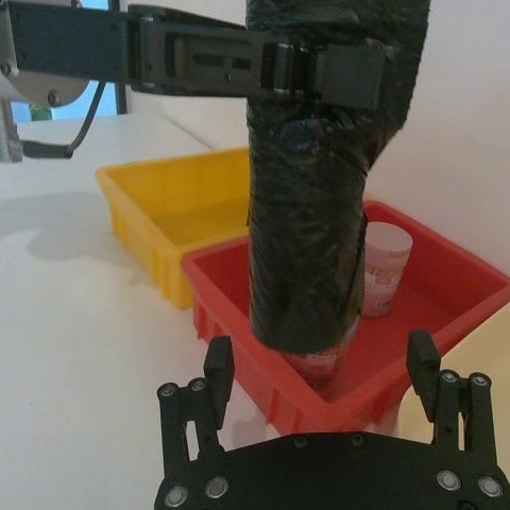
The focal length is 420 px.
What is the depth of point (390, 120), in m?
0.142
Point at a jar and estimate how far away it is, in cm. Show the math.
Position in the image: (387, 266)
Edge pixels: (383, 313), (390, 225)
Size in the image = sqrt((390 - 383)**2 + (313 - 225)**2) = 88 px
Real size ~ 8.3 cm
Distance = focal length * real size / size in the image = 420 * 8.3 / 88 = 39.6 cm
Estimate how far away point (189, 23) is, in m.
0.130
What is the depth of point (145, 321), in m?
0.358
